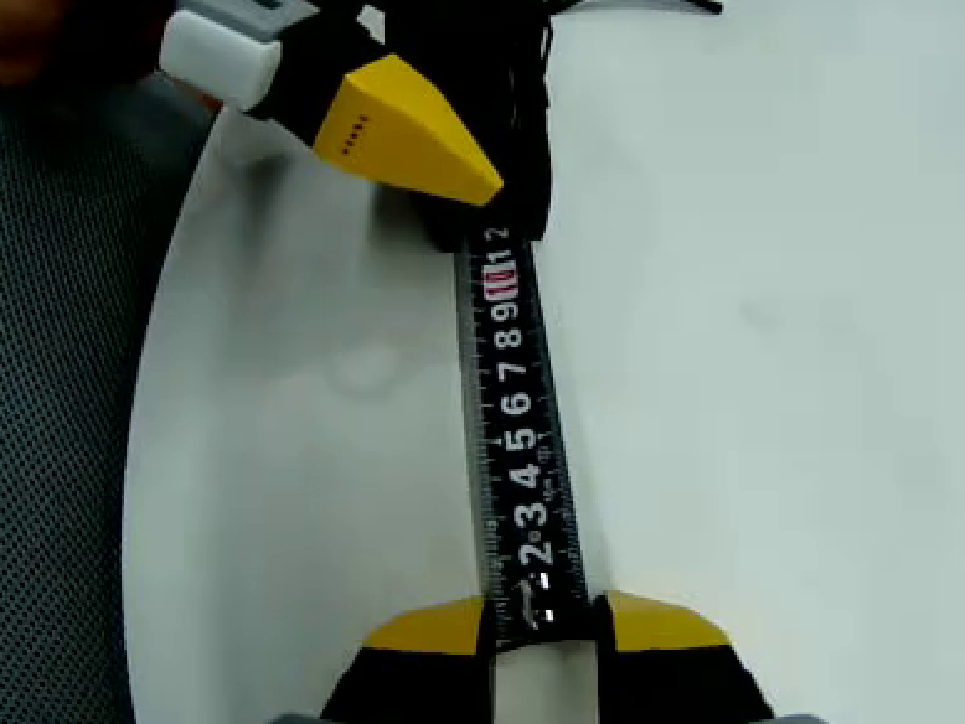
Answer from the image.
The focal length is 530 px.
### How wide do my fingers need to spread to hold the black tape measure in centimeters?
2.5 centimeters

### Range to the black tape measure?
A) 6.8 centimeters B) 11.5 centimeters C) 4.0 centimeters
B

